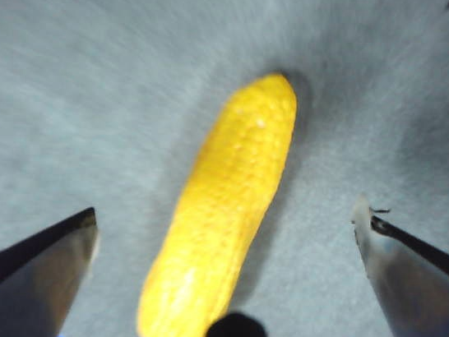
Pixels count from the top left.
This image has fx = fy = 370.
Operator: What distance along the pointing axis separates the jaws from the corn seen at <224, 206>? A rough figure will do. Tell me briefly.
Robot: Still 0.02 metres.
